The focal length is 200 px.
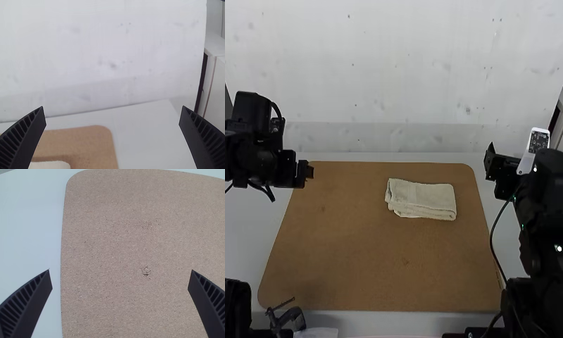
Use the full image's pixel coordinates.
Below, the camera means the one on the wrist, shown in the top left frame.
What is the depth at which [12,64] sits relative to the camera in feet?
2.222

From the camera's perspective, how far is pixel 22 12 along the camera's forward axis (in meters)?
0.580

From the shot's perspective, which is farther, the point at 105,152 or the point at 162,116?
the point at 162,116

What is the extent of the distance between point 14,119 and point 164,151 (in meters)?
0.740

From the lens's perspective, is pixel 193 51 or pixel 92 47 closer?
pixel 92 47

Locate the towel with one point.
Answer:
[51, 164]

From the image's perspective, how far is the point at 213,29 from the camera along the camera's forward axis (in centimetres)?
130.2

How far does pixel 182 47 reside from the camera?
0.754m

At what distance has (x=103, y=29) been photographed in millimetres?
670

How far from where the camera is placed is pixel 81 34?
0.669 m

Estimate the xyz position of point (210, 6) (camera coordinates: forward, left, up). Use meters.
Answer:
(1.198, -0.748, 0.647)

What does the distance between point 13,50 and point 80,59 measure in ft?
0.920

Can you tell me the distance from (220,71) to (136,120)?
1.697ft

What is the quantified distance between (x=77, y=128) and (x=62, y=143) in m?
0.058

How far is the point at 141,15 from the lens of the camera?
66.1 centimetres

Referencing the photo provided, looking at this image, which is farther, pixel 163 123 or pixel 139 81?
pixel 139 81

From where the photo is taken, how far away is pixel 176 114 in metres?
0.483

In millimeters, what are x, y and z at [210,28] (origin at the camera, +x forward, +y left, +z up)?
(1294, -756, 481)
